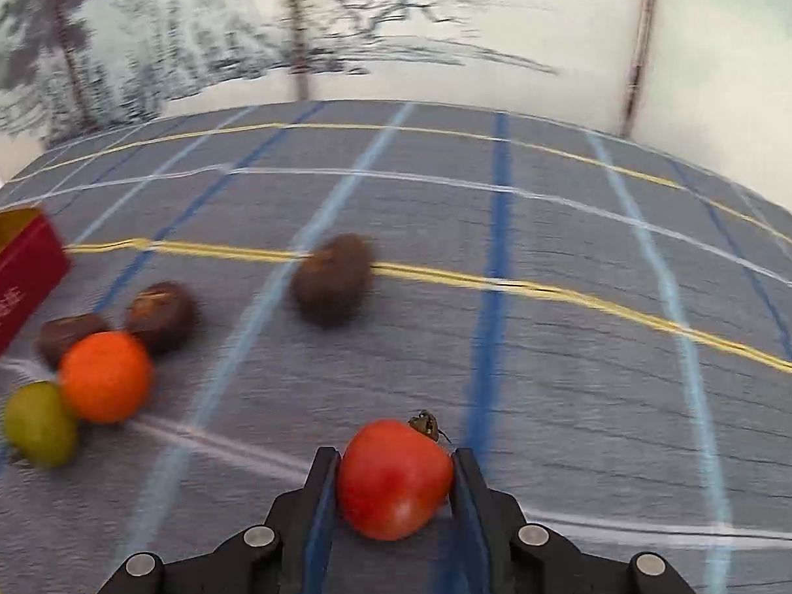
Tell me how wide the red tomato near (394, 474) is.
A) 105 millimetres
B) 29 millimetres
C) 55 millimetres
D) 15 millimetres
B
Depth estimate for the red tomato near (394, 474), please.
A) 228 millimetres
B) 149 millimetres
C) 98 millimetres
C
